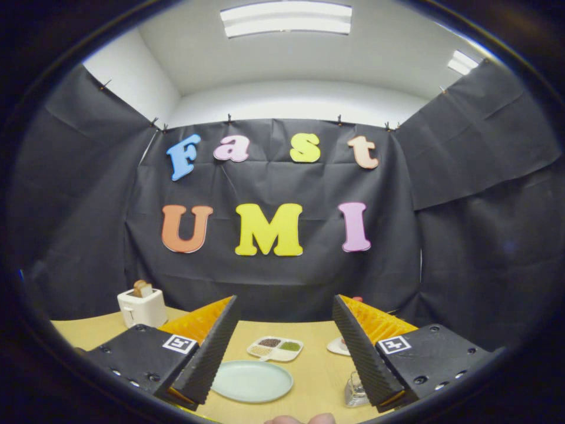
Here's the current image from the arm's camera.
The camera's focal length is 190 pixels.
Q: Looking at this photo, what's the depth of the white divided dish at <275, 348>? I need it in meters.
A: 0.455 meters
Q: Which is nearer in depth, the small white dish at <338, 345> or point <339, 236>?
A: The small white dish at <338, 345>
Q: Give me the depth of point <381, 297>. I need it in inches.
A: 32.7 inches
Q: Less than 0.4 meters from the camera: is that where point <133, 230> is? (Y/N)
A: N
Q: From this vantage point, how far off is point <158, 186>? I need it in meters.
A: 0.993 meters
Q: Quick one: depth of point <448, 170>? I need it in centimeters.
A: 66.5 centimeters
